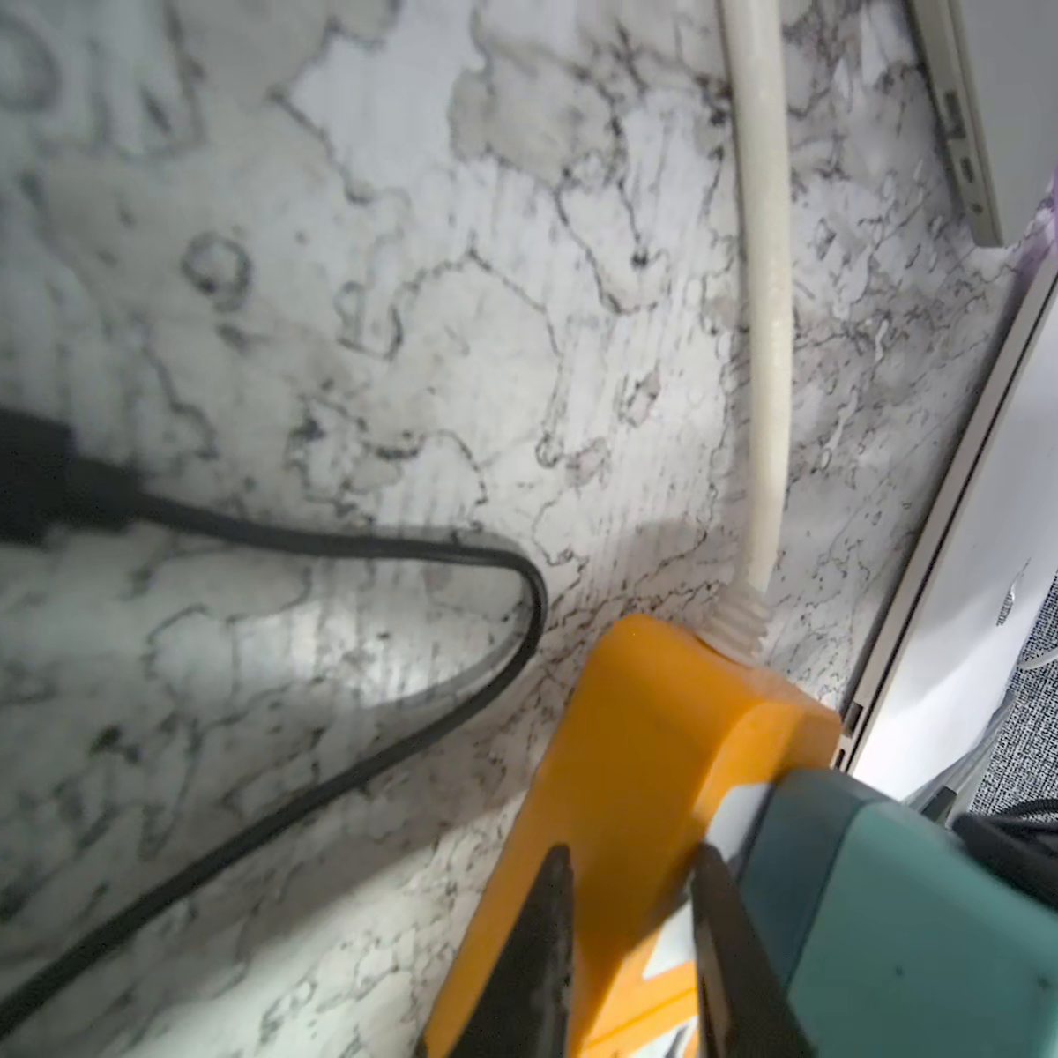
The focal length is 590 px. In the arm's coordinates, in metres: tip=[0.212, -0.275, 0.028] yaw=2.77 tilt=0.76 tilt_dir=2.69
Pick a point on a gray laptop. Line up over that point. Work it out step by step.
Gray laptop: at (1014, 56)
Going straight down, the gripper lands at: (616, 872)
Offset right in the image ≈ 0.116 m
Offset up in the image ≈ 0.110 m
Image right, in the arm's axes = (cos(yaw), sin(yaw)) = (cos(2.77), sin(2.77)) = (-0.932, 0.363)
Image up, in the arm's axes = (-sin(yaw), cos(yaw)) = (-0.363, -0.932)
Move = offset right × image right + offset up × image up = 0.116 × (-0.932, 0.363) + 0.110 × (-0.363, -0.932) = (-0.148, -0.060) m
New position = tip + move = (0.212, -0.275) + (-0.148, -0.060) = (0.064, -0.335) m
Distance to move = √((-0.148)² + (-0.060)²) = 0.160 m
Lined up to begin with (within 0.02 m)? 0.160 ≥ 0.02, so no
